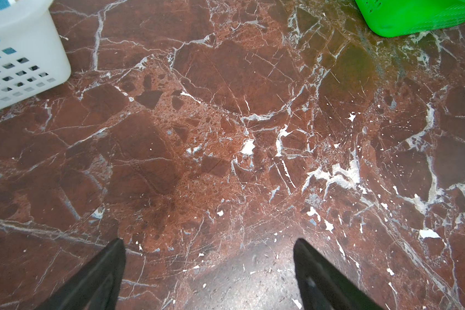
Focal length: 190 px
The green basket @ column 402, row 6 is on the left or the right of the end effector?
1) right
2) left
1
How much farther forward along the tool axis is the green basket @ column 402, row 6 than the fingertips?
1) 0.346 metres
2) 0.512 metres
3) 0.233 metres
3
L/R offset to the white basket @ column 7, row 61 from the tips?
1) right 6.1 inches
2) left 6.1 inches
2
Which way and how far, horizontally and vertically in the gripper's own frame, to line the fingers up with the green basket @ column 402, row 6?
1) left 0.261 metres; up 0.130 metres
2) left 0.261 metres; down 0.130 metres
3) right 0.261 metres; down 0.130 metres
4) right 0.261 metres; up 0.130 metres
4
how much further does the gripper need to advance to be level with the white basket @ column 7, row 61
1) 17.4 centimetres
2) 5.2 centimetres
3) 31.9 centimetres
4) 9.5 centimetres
4
